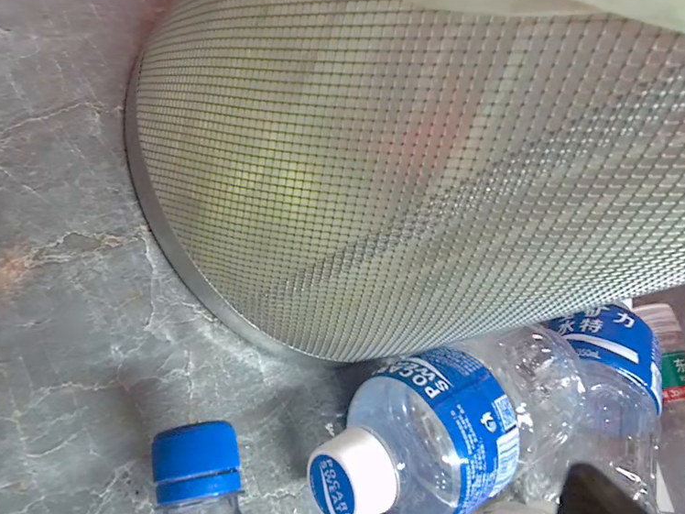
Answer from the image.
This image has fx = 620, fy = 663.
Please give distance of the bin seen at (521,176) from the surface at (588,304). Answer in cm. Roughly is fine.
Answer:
The distance is about 7 centimetres.
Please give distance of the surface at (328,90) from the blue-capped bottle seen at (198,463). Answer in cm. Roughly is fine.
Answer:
The distance is about 12 centimetres.
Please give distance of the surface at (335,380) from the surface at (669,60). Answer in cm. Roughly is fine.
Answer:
The distance is about 22 centimetres.
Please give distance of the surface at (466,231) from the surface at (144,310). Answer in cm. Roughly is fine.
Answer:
The distance is about 14 centimetres.
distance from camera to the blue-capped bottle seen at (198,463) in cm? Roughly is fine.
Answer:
That's 22 centimetres.
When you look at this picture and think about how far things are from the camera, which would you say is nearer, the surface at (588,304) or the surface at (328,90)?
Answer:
Looks like the surface at (328,90).
